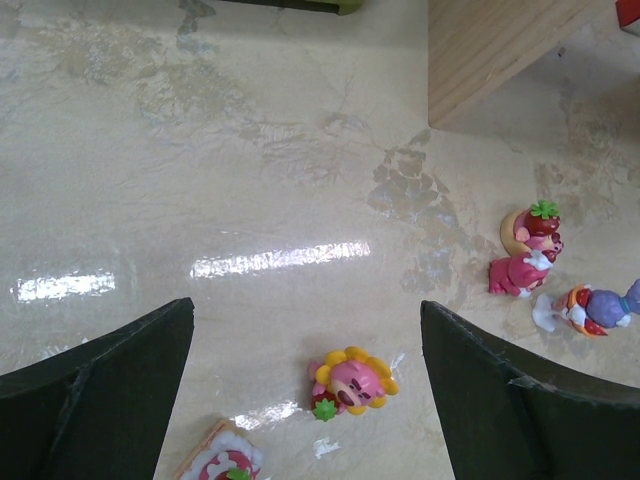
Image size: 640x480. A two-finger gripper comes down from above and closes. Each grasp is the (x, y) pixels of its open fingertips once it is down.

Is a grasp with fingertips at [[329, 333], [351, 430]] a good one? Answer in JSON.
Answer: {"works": true}

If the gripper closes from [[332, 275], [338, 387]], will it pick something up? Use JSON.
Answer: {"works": false, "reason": "finger_hits_object"}

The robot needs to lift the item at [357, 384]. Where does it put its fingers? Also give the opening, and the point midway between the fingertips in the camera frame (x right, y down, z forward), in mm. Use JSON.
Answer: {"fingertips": [[304, 361], [389, 397]], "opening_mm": 76, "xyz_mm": [17, 105, 297]}

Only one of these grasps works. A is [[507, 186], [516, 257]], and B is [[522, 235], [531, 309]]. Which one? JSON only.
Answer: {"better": "B", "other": "finger_hits_object"}

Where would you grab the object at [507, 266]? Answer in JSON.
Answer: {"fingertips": [[519, 243], [532, 299]]}

